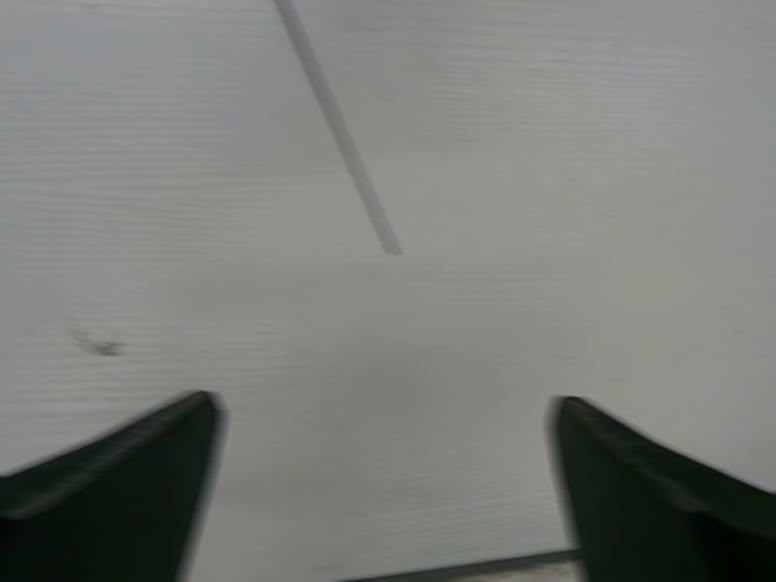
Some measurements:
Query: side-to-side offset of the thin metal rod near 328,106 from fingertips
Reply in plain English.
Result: About 2.8 cm to the left, I think.
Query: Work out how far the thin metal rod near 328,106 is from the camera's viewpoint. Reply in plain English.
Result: Estimated at 25.2 cm.
